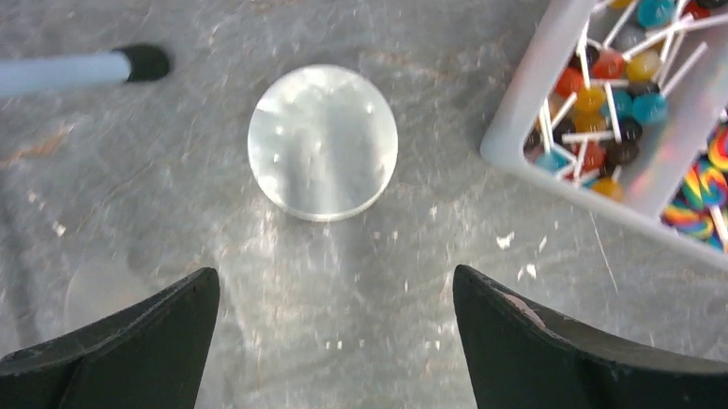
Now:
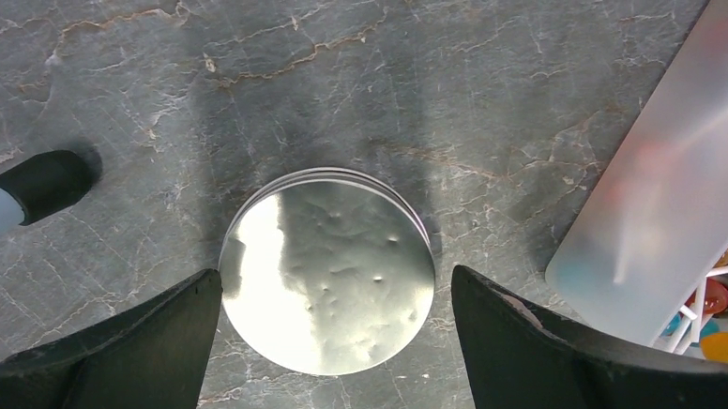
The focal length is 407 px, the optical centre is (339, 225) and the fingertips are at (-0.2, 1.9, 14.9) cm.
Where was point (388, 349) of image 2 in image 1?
[364, 197]
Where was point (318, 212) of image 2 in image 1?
[318, 90]
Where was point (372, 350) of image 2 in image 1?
[353, 197]
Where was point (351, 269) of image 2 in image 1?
[339, 131]
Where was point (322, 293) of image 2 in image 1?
[318, 149]
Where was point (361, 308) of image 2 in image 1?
[346, 162]
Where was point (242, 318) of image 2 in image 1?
[262, 173]
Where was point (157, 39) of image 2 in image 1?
out of view
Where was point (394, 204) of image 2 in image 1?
[370, 88]
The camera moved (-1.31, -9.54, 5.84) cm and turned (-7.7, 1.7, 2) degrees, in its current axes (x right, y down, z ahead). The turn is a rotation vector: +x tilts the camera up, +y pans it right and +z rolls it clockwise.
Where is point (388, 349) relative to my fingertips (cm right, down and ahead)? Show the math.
Same point in image 1: (364, 197)
Lens distortion: small
Corrected for the turn = (364, 197) rotated by (7.7, -1.7, -2) degrees = (350, 141)
Disparity in y = 141 − 349 = -208 px
Pixels from centre = 141 − 225 = -84 px
Depth = (focal length × move down − pixels from centre × move ahead) / disparity = (407 × (-9.54) − (-84) × 5.84) / (-208) = (-3882.78 − (-490.56)) / (-208) = -3392.22 / (-208) = 16.3 cm
Right of the camera = (x − centre x) × depth / focal length = (388 − 339) × 16.3 / 407 = 2.0 cm
Down from the camera = (y − centre y) × depth / focal length = (349 − 225) × 16.3 / 407 = 5.0 cm
Offset = (right, down, depth) − fingertips = (2.0, 5.0, 16.3) − (-0.2, 1.9, 14.9) = (2.2, 3.1, 1.4) cm
Would closing now pinch that exact spot? no
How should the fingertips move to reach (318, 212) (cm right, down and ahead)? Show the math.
Same point in image 1: (318, 90)
Lens distortion: small
Corrected for the turn = (318, 90) rotated by (7.7, -1.7, -2) degrees = (298, 27)
Disparity in y = 27 − 212 = -185 px
Pixels from centre = 27 − 225 = -198 px
Depth = (focal length × move down − pixels from centre × move ahead) / disparity = (407 × (-9.54) − (-198) × 5.84) / (-185) = (-3882.78 − (-1156.32)) / (-185) = -2726.46 / (-185) = 14.7 cm
Right of the camera = (x − centre x) × depth / focal length = (318 − 339) × 14.7 / 407 = -0.8 cm
Down from the camera = (y − centre y) × depth / focal length = (212 − 225) × 14.7 / 407 = -0.5 cm
Offset = (right, down, depth) − fingertips = (-0.8, -0.5, 14.7) − (-0.2, 1.9, 14.9) = (-0.6, -2.4, -0.2) cm
Would closing now pinch that exact spot? no
